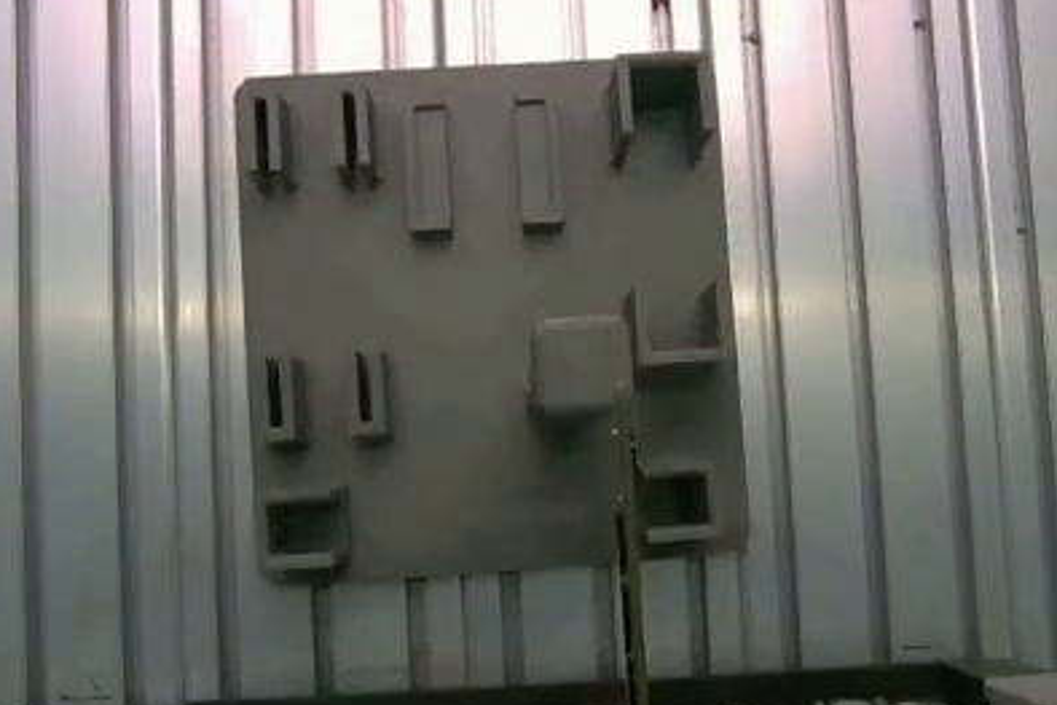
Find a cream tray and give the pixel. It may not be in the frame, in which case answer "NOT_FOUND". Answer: NOT_FOUND
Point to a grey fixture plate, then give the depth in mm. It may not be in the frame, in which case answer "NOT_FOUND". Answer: [478, 344], 450mm
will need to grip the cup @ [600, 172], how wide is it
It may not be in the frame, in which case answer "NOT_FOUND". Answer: NOT_FOUND
